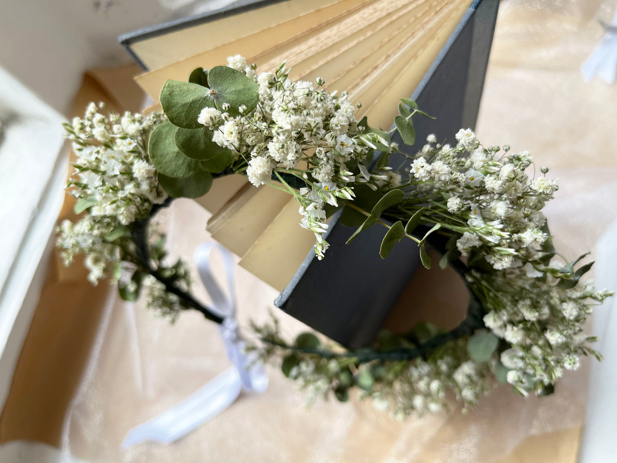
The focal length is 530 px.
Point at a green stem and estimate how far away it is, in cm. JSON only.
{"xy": [379, 220], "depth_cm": 22.1}
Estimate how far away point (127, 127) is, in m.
0.252
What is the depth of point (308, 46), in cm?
27.6
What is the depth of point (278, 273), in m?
0.282
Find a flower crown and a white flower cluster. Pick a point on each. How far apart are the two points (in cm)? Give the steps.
Flower crown: at (368, 192), depth ≈ 23.3 cm
White flower cluster: at (296, 141), depth ≈ 20.4 cm
Difference across the image ≈ 3.6 cm
Depth difference = 23.3 - 20.4 = 2.9 cm
Straight-line distance = √(difference across the image² + depth difference²) = √(3.6² + 2.9²) = 4.6 cm
